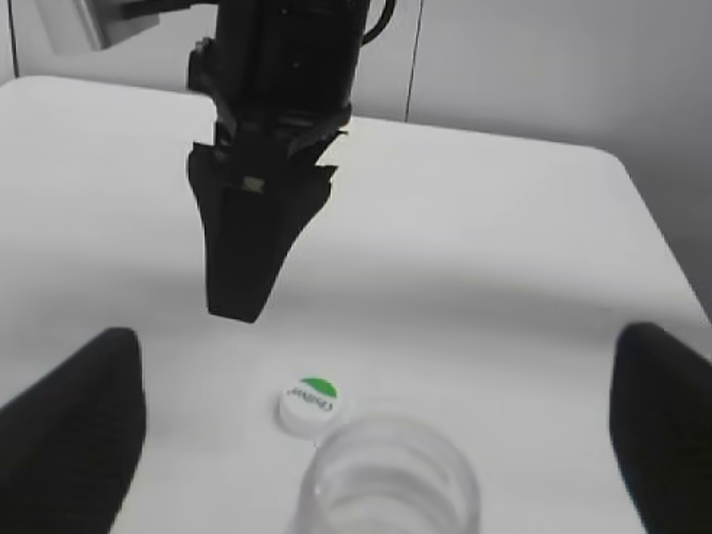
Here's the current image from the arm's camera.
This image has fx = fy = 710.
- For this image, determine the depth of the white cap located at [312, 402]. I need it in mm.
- 366 mm
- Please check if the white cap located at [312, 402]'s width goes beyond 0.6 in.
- yes
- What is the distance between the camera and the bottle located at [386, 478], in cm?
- 33 cm
